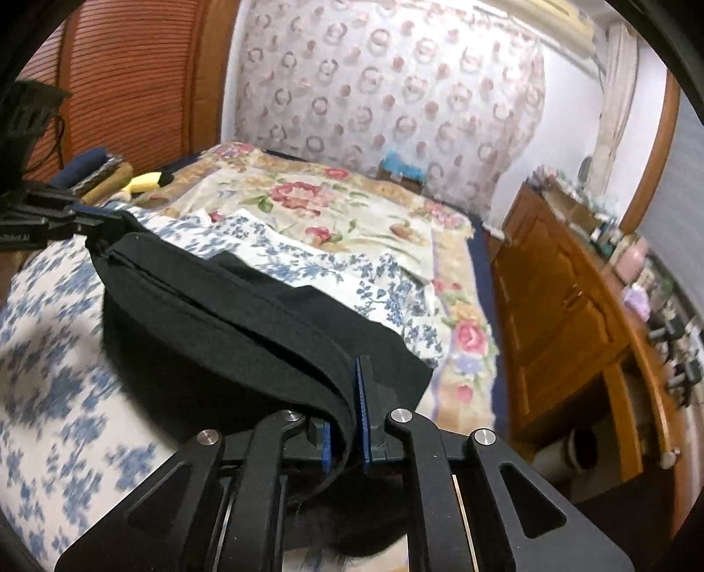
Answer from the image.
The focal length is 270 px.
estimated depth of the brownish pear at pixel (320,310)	no brownish pear in this image
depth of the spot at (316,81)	1.53 metres
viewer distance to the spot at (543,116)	1.20 metres
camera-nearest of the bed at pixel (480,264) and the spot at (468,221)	the bed at pixel (480,264)
